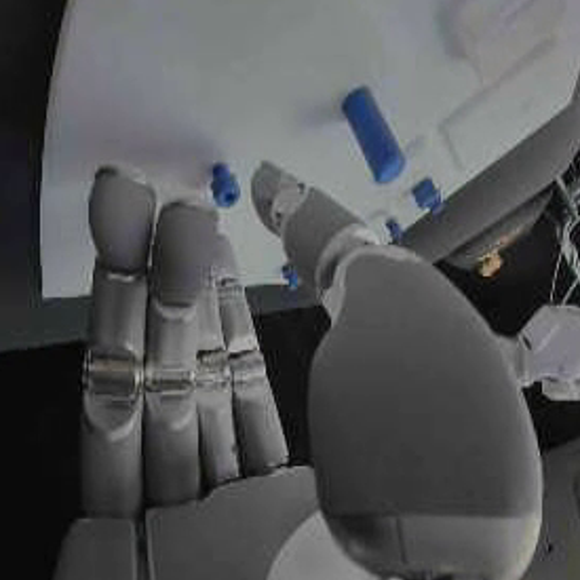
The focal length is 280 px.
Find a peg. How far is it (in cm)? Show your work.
Pixel: (370, 131)
Edge pixels: (353, 91), (394, 177)
Span in the image = √((394 − 353)² + (177 − 91)²) = 95 px
Actual span ≈ 4.0 cm
Depth = focal length × actual span ÷ span in the image = 280 × 4.0 ÷ 95 = 11.8 cm
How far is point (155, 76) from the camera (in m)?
0.081
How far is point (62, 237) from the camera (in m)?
0.122
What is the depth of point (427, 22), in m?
0.103
